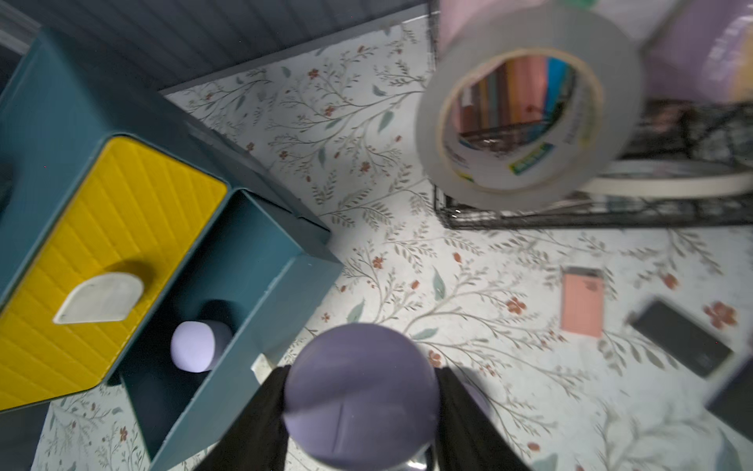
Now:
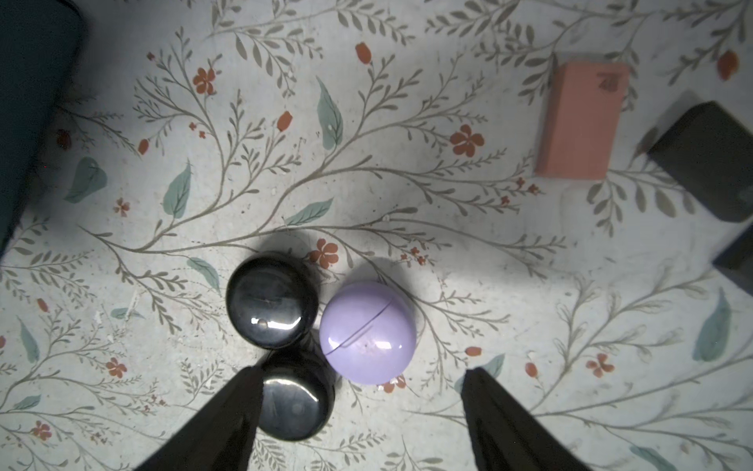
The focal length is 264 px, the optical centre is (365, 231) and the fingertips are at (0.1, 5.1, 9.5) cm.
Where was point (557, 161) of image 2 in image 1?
[571, 323]
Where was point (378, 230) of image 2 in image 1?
[465, 350]
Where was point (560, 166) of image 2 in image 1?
[574, 326]
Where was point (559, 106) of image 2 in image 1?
[565, 295]
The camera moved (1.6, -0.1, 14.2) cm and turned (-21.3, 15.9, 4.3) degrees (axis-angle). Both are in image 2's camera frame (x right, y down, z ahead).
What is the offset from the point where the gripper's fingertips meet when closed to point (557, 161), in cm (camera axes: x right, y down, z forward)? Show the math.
Same point in image 1: (571, 323)
Lens distortion: small
Corrected for the turn = (571, 323) rotated by (21.3, -15.9, -4.3) degrees = (468, 205)
Shift in x = 468 - 557 = -89 px
Pixels from centre = 468 - 365 = 103 px
Depth = (focal length * move right - pixels from centre * move ahead) / shift = (264 * 1.6 - 103 * 14.2) / (-89) = (422.4 - 1462.6) / (-89) = -1040.2 / (-89) = 11.7 cm
Right of the camera ~ 8.6 cm
Down from the camera ~ -2.9 cm
Offset = (right, down, depth) - fingertips = (8.6, -2.9, 11.7) - (0.1, 5.1, 9.5) = (8.5, -8.0, 2.2) cm
Would closing now pinch that exact spot? no
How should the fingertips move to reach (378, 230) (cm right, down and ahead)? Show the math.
Same point in image 1: (465, 350)
Lens distortion: small
Corrected for the turn = (465, 350) rotated by (21.3, -15.9, -4.3) degrees = (386, 237)
Shift in x = 386 - 378 = 8 px, too small to triangulate
Depth by eye ~ 14.0 cm
Right of the camera = (x - centre x) * depth / focal length = (378 - 365) * 14.0 / 264 = 0.7 cm
Down from the camera = (y - centre y) * depth / focal length = (230 - 231) * 14.0 / 264 = -0.1 cm
Offset = (right, down, depth) - fingertips = (0.7, -0.1, 14.0) - (0.1, 5.1, 9.5) = (0.6, -5.2, 4.5) cm
Would closing now pinch that exact spot? no
